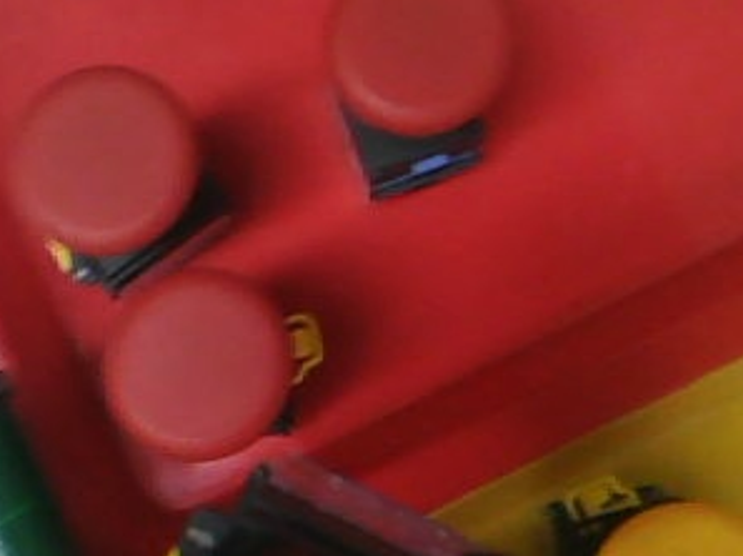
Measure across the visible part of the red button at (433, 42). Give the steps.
Actual span ≈ 3.5 cm
Edge pixels: (331, 42), (509, 42)
Apparent span = 509 − 331 = 178 px
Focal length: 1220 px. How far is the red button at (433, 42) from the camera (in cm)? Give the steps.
Depth = focal length × actual span ÷ apparent span = 1220 × 3.5 ÷ 178 = 24.0 cm
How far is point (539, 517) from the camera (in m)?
0.31
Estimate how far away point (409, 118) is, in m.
0.24
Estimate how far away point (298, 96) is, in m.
0.32
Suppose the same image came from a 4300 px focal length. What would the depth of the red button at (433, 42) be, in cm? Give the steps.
Depth = focal length × actual span ÷ apparent span = 4300 × 3.5 ÷ 178 = 84.6 cm
